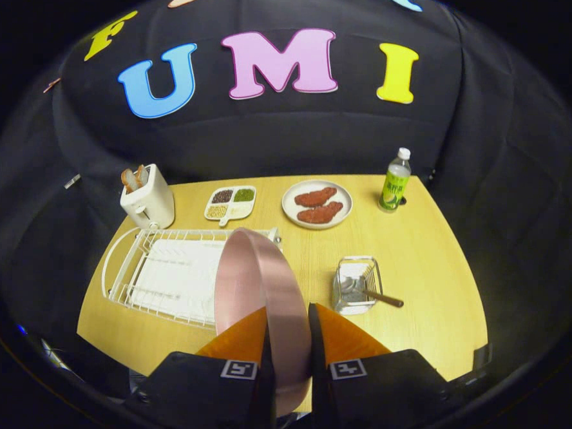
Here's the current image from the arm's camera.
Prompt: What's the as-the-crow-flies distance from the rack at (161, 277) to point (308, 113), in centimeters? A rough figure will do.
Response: Around 74 cm

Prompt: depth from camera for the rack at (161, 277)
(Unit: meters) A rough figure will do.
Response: Around 0.46 m

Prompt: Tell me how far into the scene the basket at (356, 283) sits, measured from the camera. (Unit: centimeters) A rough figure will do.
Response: Around 40 cm

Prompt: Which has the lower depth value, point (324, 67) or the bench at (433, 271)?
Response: The bench at (433, 271)

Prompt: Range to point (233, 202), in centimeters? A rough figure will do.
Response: Around 66 cm

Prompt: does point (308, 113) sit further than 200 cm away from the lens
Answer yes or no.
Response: No

